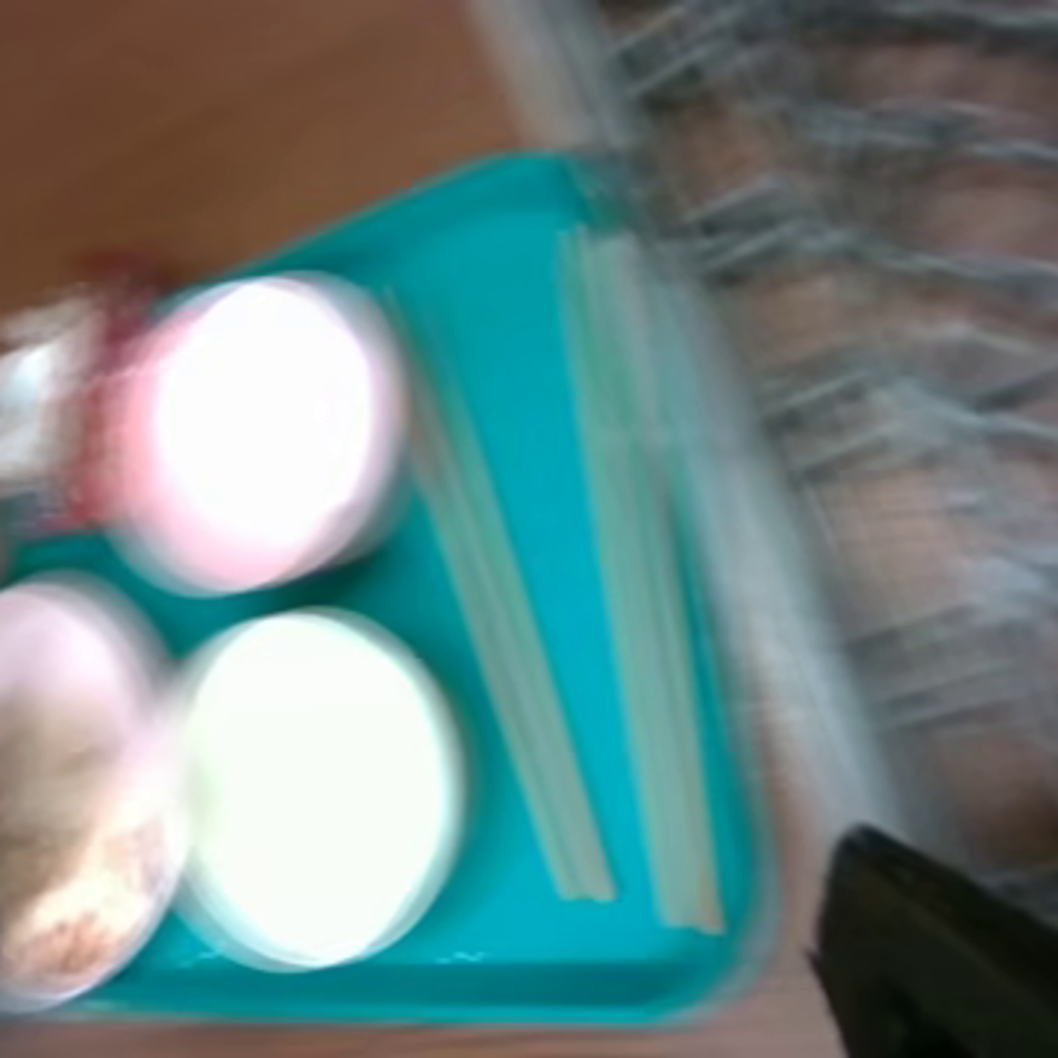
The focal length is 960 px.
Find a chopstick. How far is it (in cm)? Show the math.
Pixel: (448, 456)
Endpoints: (422, 378), (589, 899)
Apparent span = √((589 - 422)² + (899 - 378)²) = 547 px
Actual span ≈ 19.9 cm
Distance = focal length × actual span / apparent span = 960 × 19.9 / 547 = 34.9 cm
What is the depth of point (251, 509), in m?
0.364
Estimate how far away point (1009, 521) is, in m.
0.263
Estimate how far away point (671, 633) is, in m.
0.314
